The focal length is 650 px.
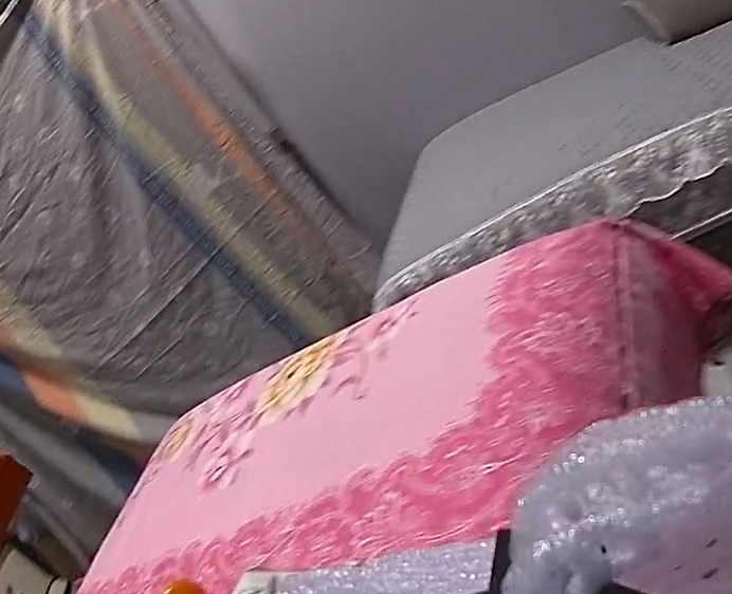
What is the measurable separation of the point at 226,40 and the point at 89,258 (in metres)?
0.795

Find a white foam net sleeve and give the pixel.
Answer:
(710, 526)

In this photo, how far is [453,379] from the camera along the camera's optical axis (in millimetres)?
516

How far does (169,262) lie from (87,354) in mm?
464

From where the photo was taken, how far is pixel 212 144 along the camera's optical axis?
1598mm

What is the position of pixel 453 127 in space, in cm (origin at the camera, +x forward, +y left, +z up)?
(199.1, -25.4, 53.6)

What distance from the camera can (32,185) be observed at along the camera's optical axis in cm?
170.0

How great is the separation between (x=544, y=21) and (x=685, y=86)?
2.583ft

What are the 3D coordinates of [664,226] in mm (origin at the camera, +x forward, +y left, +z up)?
(1018, -499, 130)

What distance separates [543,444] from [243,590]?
0.253 m

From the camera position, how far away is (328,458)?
56.2 cm

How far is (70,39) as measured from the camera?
1499 mm

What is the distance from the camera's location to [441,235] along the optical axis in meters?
1.229

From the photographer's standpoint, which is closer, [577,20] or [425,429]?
[425,429]

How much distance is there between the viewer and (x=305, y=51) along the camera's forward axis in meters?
1.970

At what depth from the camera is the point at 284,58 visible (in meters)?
1.986

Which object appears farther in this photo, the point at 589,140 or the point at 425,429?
the point at 589,140

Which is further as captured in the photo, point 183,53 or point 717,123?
point 183,53
